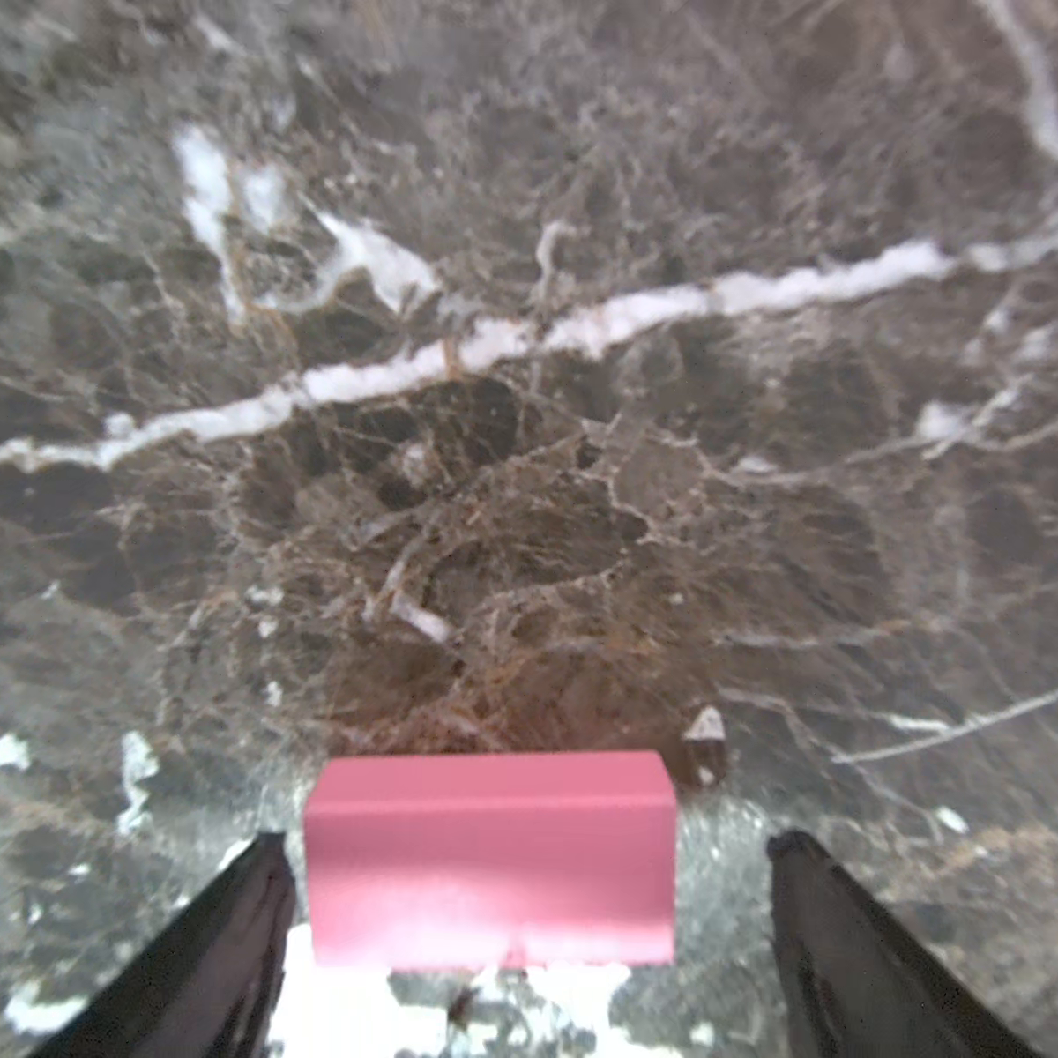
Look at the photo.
Input: What is the longest measurement of the pink block? Reply in plain English.
Output: The overall length of the pink block works out to 5.9 cm.
Input: At what distance from the camera does the pink block appear? Reply in plain English.
Output: The distance between the lens and the pink block is 9.5 cm.
